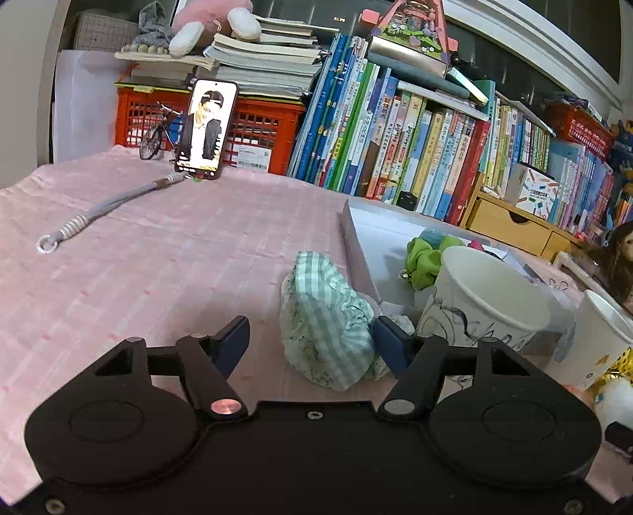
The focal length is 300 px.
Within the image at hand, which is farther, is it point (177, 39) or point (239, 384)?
point (177, 39)

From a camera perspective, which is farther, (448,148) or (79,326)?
(448,148)

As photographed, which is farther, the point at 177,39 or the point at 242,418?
the point at 177,39

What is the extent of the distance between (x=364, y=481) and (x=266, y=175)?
1.598 feet

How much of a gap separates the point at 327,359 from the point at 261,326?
7.4cm

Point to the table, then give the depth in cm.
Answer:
(166, 258), 23.2 cm

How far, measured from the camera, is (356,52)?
433mm

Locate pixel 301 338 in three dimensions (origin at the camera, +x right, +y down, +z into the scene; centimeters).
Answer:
(-0.7, 4.4, 14.2)

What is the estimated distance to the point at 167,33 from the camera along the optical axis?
1.340ft

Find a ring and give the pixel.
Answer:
(47,244)

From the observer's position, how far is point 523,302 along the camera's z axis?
0.482 ft

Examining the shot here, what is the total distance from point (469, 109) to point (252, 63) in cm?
41.5

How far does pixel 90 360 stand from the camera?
0.125 m

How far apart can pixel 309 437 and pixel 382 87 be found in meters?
0.561

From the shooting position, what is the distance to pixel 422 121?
0.525 metres

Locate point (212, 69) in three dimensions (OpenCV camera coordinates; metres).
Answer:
(-0.174, -0.306, 0.414)

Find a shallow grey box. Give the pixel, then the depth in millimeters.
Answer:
(356, 242), 283 millimeters

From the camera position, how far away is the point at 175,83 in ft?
1.420

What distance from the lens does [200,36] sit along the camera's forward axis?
1.273 ft

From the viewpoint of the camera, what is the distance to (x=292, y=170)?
536 millimetres
